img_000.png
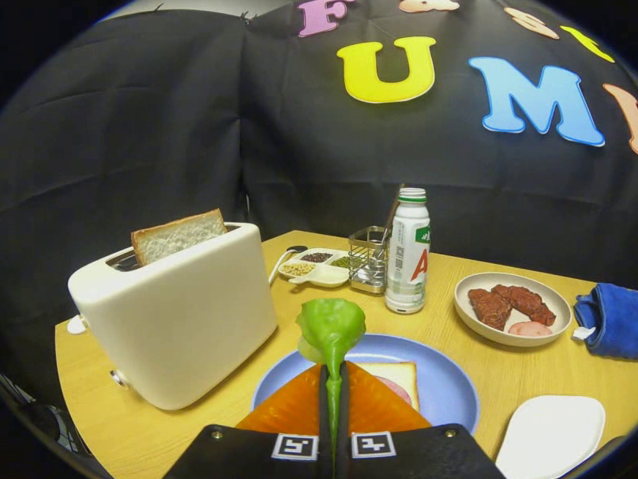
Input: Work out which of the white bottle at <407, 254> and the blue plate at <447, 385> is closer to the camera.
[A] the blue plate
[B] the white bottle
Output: [A] the blue plate
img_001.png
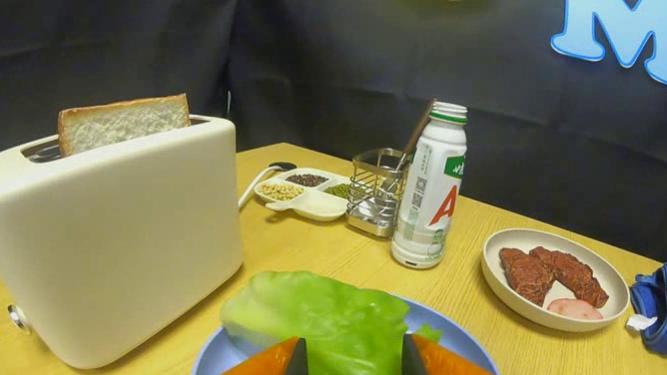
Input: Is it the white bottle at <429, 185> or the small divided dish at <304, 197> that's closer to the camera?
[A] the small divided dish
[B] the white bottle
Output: [B] the white bottle
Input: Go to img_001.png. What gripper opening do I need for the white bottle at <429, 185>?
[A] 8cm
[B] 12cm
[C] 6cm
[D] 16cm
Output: [C] 6cm
